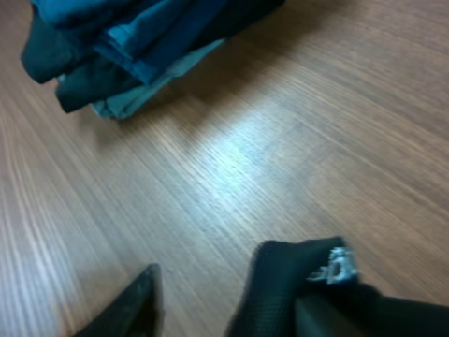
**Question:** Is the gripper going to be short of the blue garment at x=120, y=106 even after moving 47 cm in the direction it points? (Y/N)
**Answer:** N

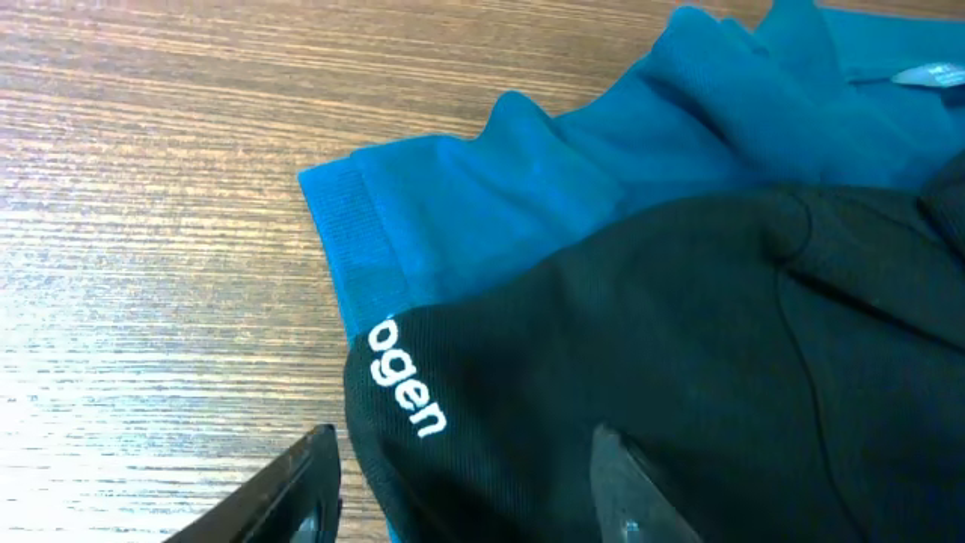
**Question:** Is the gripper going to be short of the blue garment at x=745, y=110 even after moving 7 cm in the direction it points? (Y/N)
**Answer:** Y

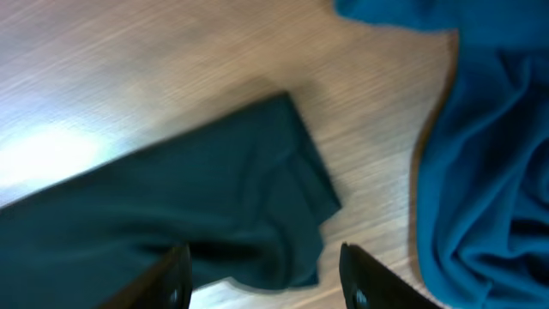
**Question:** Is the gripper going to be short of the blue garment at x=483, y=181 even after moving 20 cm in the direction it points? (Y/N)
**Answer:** N

